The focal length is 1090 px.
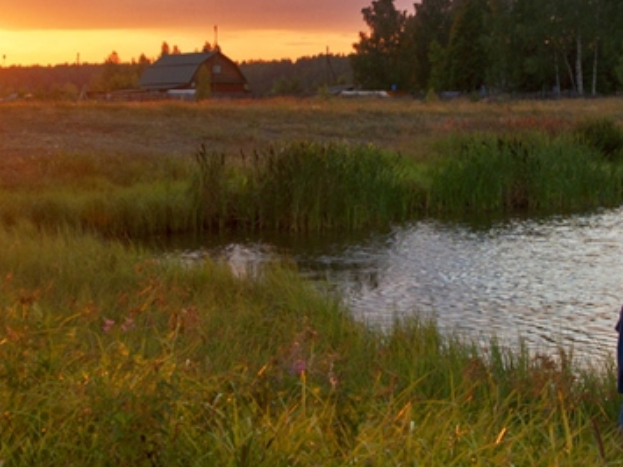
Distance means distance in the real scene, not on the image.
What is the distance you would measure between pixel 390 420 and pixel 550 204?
23.0 m

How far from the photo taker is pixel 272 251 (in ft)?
65.3

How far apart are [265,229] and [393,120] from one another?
77.6 feet

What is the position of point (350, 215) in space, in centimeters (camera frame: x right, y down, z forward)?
(85, -41, 2391)

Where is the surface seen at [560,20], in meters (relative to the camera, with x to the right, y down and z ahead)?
(17.26, -14.76, 74.44)

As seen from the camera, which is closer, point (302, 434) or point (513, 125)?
point (302, 434)

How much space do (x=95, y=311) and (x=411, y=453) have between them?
5.03m

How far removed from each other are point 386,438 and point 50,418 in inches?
56.6

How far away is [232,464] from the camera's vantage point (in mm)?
4076

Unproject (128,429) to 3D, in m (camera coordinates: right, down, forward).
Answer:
(-0.72, 0.77, 4.41)

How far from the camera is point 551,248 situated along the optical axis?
19878 millimetres

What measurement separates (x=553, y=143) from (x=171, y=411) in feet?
87.7

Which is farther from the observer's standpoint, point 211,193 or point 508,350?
point 211,193

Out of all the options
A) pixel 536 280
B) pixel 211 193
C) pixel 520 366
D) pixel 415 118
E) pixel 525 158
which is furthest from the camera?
pixel 415 118

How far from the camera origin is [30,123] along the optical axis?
39.4 meters

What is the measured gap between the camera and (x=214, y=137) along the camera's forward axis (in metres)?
36.5

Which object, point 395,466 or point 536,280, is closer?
point 395,466

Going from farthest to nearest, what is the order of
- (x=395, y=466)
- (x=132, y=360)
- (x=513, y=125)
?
(x=513, y=125) > (x=132, y=360) > (x=395, y=466)

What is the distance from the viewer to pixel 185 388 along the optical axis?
15.9 ft

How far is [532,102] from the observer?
217ft

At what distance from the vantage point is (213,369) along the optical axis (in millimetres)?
6679

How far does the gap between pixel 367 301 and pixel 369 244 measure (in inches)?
237

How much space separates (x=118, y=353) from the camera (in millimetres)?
6144
